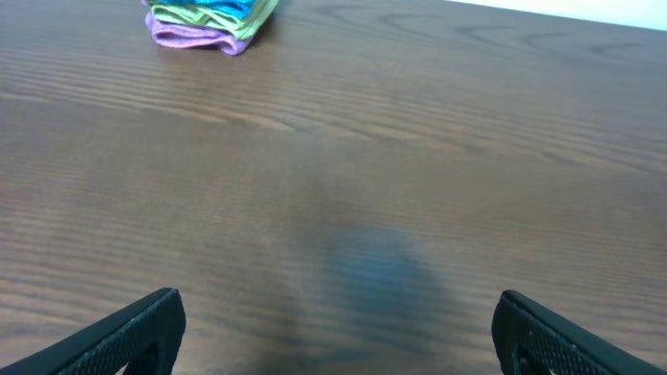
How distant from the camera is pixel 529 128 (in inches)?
13.68

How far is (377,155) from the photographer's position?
0.30 metres

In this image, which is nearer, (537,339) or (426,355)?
(537,339)

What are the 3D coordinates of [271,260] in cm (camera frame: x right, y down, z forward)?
(-4.3, 4.8, 22.5)

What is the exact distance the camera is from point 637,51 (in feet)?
1.62

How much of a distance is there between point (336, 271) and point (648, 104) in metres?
0.45

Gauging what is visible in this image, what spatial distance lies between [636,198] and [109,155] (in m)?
0.45

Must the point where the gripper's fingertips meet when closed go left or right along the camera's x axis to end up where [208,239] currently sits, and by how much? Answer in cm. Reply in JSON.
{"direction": "left", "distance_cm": 8.6}

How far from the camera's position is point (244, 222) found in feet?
0.79

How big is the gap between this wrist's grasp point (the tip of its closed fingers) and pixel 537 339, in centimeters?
5.0

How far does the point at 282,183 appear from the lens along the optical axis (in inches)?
10.51

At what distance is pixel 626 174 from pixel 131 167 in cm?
44.0

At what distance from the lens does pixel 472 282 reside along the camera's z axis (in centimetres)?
23.1

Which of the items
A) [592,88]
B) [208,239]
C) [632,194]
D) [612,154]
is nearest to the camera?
[208,239]

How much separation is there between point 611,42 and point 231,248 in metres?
0.62

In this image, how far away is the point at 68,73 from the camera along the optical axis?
0.32 m

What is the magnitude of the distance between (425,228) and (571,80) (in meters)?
0.33

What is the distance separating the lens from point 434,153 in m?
0.31

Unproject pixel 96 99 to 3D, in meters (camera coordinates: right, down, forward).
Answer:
(-0.219, -0.081, 0.305)

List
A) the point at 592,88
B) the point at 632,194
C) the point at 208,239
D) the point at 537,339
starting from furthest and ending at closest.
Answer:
the point at 592,88 → the point at 632,194 → the point at 208,239 → the point at 537,339

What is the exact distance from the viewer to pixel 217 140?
0.950 ft

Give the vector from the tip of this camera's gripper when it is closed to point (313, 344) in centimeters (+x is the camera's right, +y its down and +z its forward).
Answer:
(-1.3, 5.7, 10.1)

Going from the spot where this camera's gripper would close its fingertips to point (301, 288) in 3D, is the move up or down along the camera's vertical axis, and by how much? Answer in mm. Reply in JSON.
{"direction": "down", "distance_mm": 30}

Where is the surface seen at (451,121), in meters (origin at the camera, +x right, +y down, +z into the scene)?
(0.116, -0.068, 0.341)

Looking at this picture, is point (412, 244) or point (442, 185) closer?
point (412, 244)

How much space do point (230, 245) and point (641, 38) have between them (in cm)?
68.1
